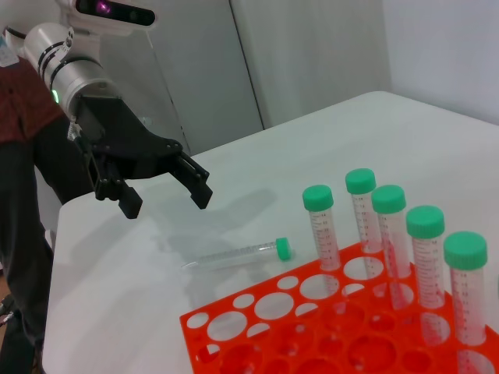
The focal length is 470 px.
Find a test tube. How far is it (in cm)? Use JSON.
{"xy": [388, 198], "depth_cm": 30.2}
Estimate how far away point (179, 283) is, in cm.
48.4
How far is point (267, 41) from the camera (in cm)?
172.1
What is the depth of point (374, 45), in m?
1.079
